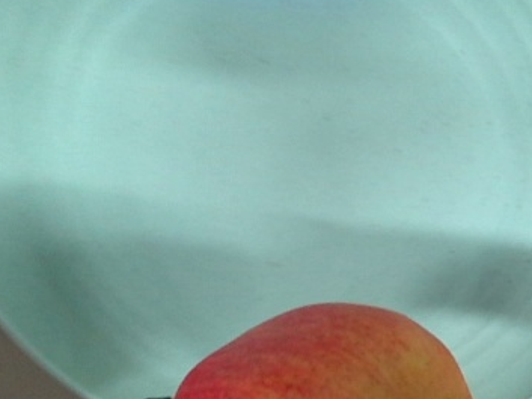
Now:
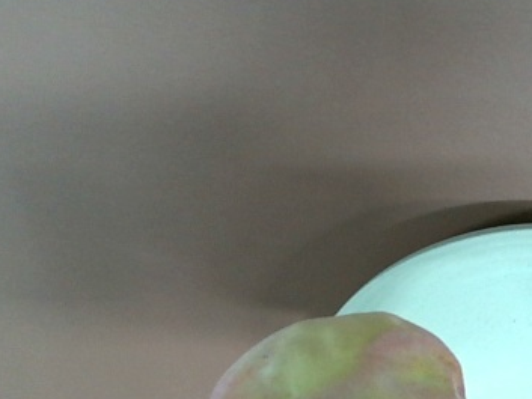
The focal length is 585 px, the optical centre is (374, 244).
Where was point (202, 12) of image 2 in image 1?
out of view
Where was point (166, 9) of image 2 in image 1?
out of view
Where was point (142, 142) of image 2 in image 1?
out of view
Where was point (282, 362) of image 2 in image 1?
moved
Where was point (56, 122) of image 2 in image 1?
out of view
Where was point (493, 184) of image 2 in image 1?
out of view
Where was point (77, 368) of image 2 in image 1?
out of view
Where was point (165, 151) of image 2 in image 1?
out of view
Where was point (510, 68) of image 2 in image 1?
out of view
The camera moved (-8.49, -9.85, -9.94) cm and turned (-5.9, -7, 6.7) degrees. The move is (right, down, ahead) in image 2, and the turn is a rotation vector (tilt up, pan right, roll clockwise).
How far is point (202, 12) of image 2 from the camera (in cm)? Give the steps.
Match in image 1: out of view, so can't triangulate
Depth ≈ 22.1 cm
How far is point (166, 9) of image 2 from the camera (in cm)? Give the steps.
Match in image 1: out of view, so can't triangulate
Depth ≈ 22.2 cm
